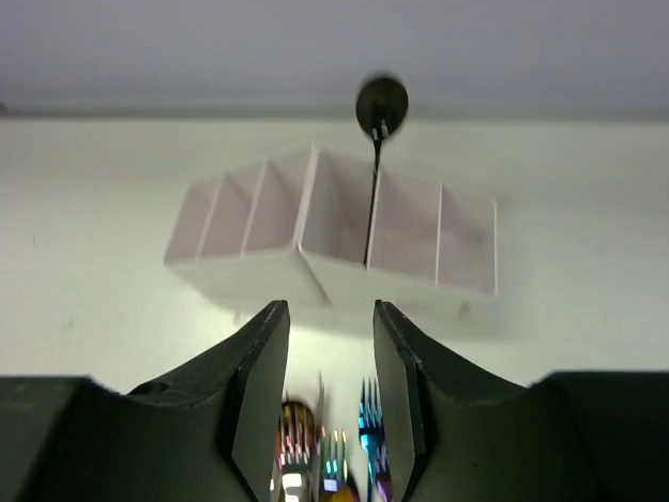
Question: Tell me the distance from the viewpoint to pixel (158,234).
Answer: 48.8 centimeters

Question: Camera-wise, the white divided container at (333,226) or the black spoon at (381,105), which is closer?
Answer: the black spoon

Question: Estimate depth: pixel (270,414).
Answer: 10.7 centimeters

Question: How far away from the viewer does pixel (44,374) sit?
Answer: 43.0 centimeters

Question: If I drew a straight line from the black spoon at (381,105) to pixel (253,379), how long would it be?
Answer: 25.4 centimeters

Question: What's the depth of pixel (467,377) in this frame?
Answer: 7.8 centimeters

Question: Looking at this photo, what's the depth of pixel (459,294)?
Answer: 32.1 centimeters

